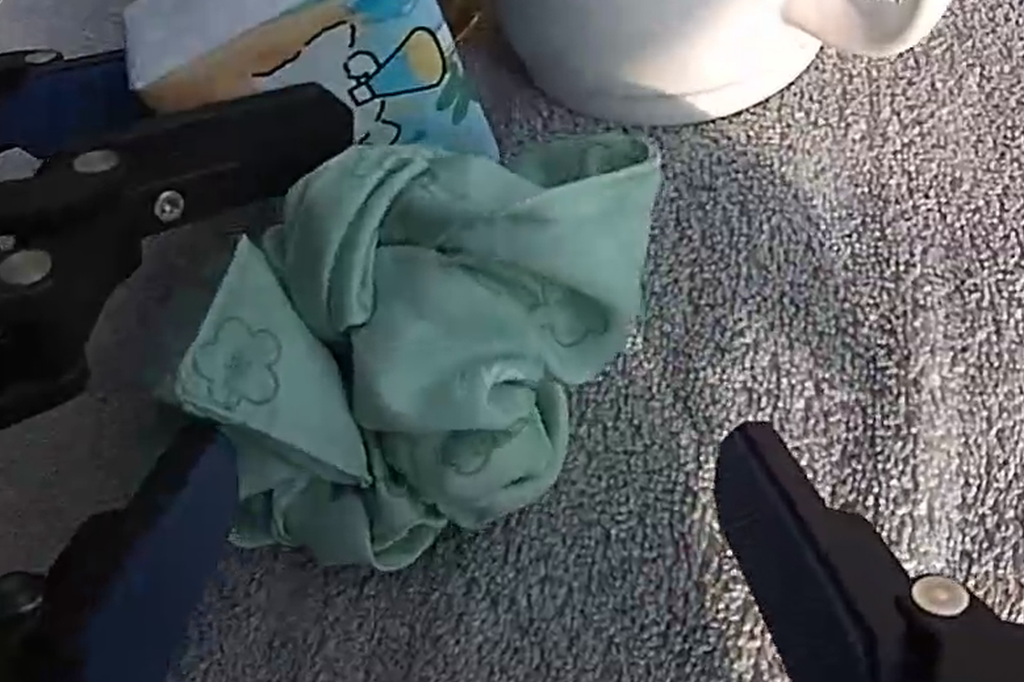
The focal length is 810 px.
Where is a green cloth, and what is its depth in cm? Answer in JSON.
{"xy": [391, 358], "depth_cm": 11.2}
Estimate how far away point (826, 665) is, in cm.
7.0
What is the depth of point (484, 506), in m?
0.119
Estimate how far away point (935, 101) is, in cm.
16.0
